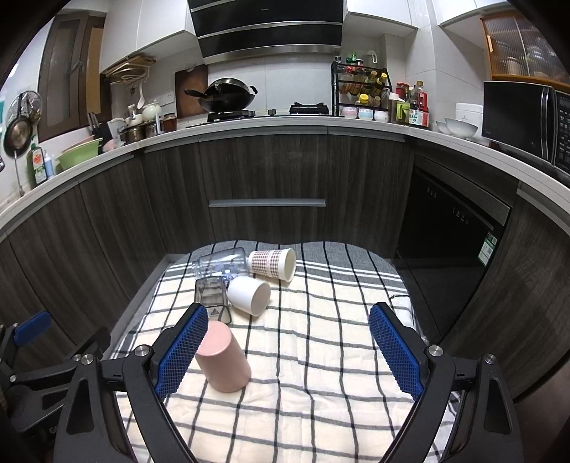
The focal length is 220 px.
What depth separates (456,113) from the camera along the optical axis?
1.957 feet

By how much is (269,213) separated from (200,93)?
72.6 centimetres

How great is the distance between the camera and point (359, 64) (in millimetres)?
976

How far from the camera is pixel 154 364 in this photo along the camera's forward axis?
62 mm

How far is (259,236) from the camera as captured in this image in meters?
1.173

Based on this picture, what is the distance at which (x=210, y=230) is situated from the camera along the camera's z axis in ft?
3.851

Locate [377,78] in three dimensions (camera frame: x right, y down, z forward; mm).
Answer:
(518, -969, 932)

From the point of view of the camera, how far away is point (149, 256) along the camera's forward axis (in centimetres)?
111.7

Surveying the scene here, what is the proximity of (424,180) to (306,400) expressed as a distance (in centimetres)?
89.0

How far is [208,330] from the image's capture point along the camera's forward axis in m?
0.258

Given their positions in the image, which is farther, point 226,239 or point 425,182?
point 226,239

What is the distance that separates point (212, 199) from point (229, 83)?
24.57 inches

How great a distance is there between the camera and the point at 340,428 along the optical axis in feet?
0.722

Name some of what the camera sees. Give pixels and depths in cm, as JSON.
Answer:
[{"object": "small table", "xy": [356, 285], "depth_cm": 47.5}]

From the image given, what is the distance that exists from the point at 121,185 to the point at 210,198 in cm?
49.4

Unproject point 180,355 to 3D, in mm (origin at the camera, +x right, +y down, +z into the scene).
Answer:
(-46, 47, 77)

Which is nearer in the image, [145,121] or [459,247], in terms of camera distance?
[459,247]

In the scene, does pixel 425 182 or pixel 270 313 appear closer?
pixel 270 313
